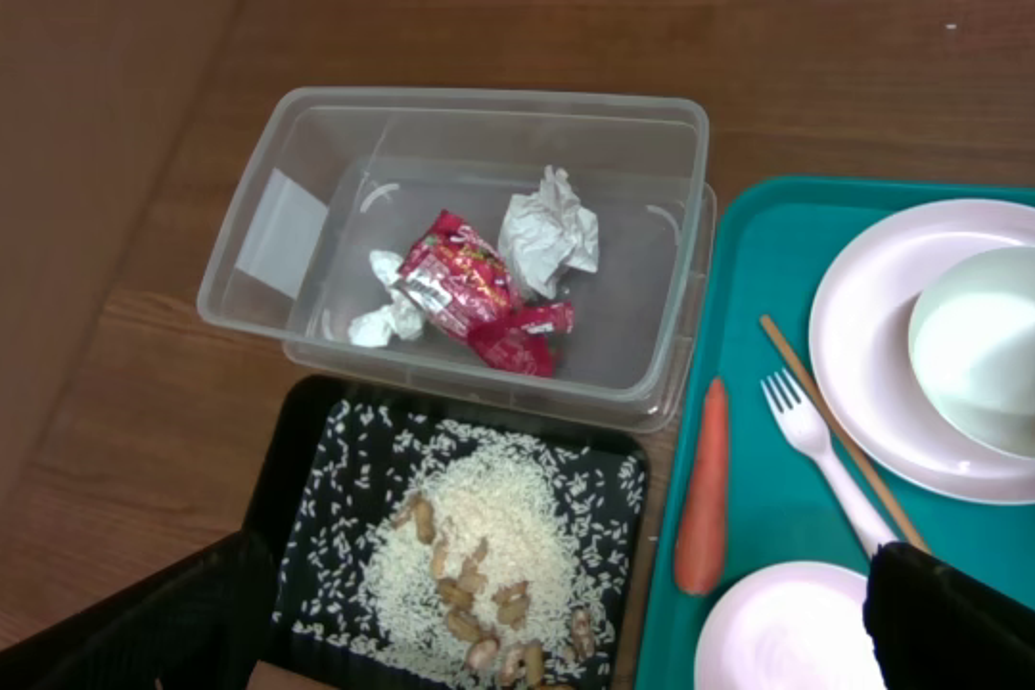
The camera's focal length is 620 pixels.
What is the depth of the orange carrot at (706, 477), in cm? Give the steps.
Physical size ~ 13.1 cm
Edge pixels: (696, 595), (716, 379)
Size in pixels = sqrt((716 - 696)**2 + (595 - 379)**2) = 217 px
Depth = focal length * physical size / size in pixels = 620 * 13.1 / 217 = 37.4 cm
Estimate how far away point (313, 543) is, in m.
0.447
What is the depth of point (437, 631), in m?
0.404
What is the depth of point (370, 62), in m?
0.584
